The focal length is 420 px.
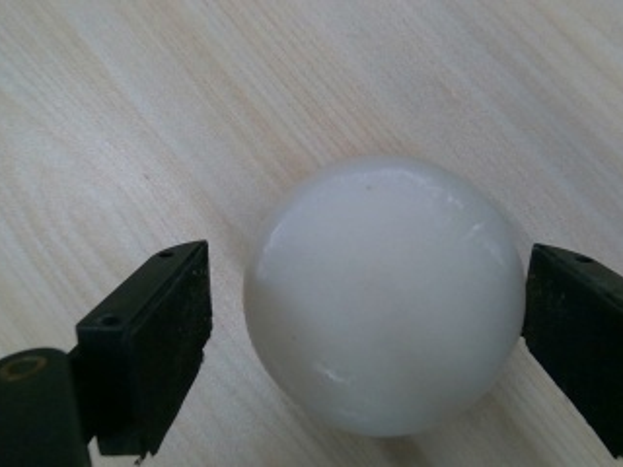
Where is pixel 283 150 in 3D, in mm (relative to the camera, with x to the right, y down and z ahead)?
(-8, -25, 129)

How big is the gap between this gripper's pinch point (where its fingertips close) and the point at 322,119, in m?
0.04

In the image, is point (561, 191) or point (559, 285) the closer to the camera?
point (559, 285)

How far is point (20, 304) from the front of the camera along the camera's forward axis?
13.7cm

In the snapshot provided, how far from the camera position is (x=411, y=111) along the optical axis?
0.412 feet

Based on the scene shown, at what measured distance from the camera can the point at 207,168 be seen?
5.17 inches

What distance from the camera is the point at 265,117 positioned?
13.0cm

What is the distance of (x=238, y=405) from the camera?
0.13 m

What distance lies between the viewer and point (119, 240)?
5.28 inches

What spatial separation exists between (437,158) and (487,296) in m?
0.05

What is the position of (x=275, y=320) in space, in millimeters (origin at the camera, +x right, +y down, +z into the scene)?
(-8, 19, 95)

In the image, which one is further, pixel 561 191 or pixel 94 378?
pixel 561 191

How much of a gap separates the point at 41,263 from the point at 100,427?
89mm

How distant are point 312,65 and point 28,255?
10.8 centimetres

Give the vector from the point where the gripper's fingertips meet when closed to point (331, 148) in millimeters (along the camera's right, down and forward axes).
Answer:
(-6, -32, 16)

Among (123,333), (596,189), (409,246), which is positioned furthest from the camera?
(596,189)

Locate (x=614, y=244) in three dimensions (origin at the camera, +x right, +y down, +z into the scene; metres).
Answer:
(0.089, 0.003, 0.121)

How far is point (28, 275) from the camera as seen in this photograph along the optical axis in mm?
137

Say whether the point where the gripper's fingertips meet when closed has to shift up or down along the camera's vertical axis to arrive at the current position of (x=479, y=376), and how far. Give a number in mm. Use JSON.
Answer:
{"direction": "down", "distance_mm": 25}

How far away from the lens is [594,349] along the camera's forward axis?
72 mm

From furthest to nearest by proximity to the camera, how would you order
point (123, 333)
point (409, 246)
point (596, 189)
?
point (596, 189), point (409, 246), point (123, 333)

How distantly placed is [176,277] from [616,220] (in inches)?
4.82

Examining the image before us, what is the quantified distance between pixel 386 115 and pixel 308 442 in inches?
4.03

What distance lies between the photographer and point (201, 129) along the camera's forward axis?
0.13 metres

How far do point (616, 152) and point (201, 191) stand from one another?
124 millimetres

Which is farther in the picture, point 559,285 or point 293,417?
point 293,417

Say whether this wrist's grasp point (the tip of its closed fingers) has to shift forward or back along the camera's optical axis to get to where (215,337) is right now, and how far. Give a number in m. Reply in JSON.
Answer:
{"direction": "forward", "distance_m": 0.020}
